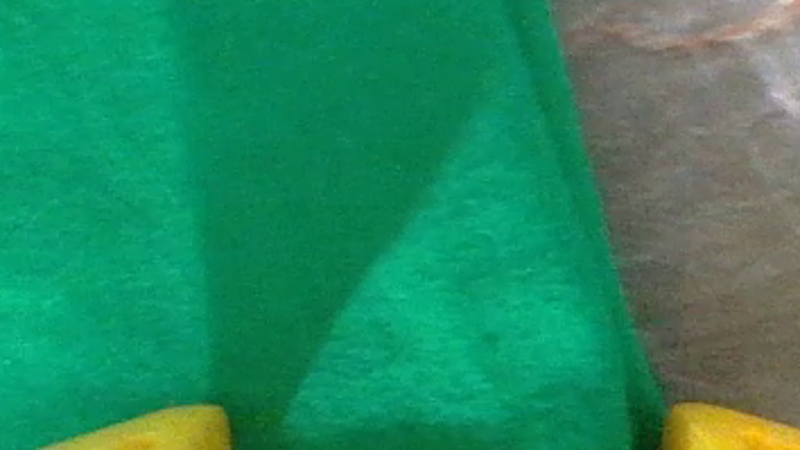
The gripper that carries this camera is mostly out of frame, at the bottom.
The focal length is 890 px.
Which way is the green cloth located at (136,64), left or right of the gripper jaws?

left

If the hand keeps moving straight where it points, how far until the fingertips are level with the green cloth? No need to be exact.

~10 mm

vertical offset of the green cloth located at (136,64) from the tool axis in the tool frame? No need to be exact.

39 mm up

